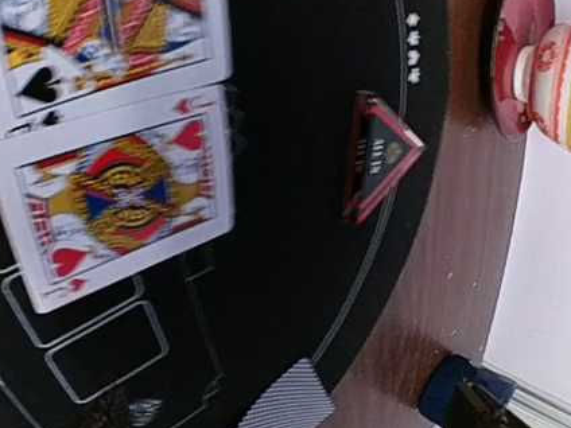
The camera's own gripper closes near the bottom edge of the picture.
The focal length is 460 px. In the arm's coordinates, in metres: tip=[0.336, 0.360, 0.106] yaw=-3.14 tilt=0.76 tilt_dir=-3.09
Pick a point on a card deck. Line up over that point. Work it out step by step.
Card deck: at (105, 195)
Where the gripper would land: (117, 261)
Error right in the image ≈ 0.000 m
Error up in the image ≈ 0.026 m
Image right, in the arm's axes = (cos(yaw), sin(yaw)) = (cos(-3.14), sin(-3.14)) = (-1.000, -0.002)
Image up, in the arm's axes = (-sin(yaw), cos(yaw)) = (0.002, -1.000)
Move = error right · image right + error up · image up = 0.000 · (-1.000, -0.002) + 0.026 · (0.002, -1.000) = (0.000, -0.026) m
New position = tip + move = (0.336, 0.360) + (0.000, -0.026) = (0.336, 0.334) m
Length of the move = √(0.000² + (-0.026)²) = 0.026 m
Lined up before moving (within 0.02 m)? 0.026 ≥ 0.02, so no
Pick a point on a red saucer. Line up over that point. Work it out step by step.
Red saucer: at (527, 14)
Where the gripper would land: (117, 261)
Error right in the image ≈ 0.356 m
Error up in the image ≈ 0.082 m
Image right, in the arm's axes = (cos(yaw), sin(yaw)) = (cos(-3.14), sin(-3.14)) = (-1.000, -0.002)
Image up, in the arm's axes = (-sin(yaw), cos(yaw)) = (0.002, -1.000)
Move = error right · image right + error up · image up = 0.356 · (-1.000, -0.002) + 0.082 · (0.002, -1.000) = (-0.356, -0.083) m
New position = tip + move = (0.336, 0.360) + (-0.356, -0.083) = (-0.020, 0.277) m
Length of the move = √((-0.356)² + (-0.083)²) = 0.366 m
Lined up before moving (within 0.02 m)? 0.366 ≥ 0.02, so no
